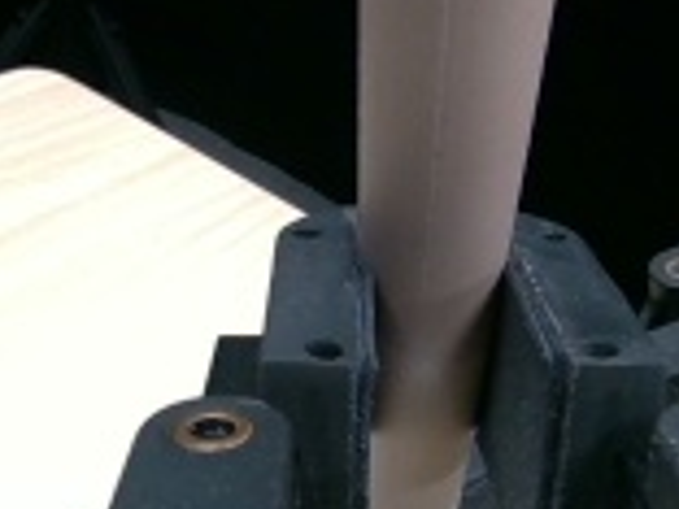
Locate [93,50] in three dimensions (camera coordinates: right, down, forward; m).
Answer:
(-0.394, -0.328, 1.537)

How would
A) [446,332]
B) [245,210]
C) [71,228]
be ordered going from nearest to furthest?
[446,332] → [71,228] → [245,210]

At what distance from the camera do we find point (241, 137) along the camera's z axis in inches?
62.85

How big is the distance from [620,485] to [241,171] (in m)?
1.52

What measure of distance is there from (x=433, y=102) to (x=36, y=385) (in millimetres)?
351

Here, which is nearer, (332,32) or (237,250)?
(237,250)

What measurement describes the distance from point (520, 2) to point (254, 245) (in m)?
0.45

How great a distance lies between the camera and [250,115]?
1.56m

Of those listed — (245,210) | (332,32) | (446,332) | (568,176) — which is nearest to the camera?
(446,332)

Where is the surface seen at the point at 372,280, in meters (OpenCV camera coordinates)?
(0.003, 0.003, 0.094)

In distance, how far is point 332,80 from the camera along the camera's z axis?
144.3 cm

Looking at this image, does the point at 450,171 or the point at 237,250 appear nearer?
the point at 450,171

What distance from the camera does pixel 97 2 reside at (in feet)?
4.91

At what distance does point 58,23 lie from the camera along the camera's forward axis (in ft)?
4.90

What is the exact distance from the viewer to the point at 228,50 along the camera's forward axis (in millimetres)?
1531

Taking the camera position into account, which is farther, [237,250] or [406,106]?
[237,250]

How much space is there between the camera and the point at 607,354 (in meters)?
0.08

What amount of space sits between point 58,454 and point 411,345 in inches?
12.02

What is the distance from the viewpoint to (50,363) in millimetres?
410

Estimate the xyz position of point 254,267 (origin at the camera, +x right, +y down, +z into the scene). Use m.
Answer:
(-0.045, 0.007, 0.502)

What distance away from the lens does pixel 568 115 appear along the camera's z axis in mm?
1226

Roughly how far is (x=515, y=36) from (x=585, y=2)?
1.15 m
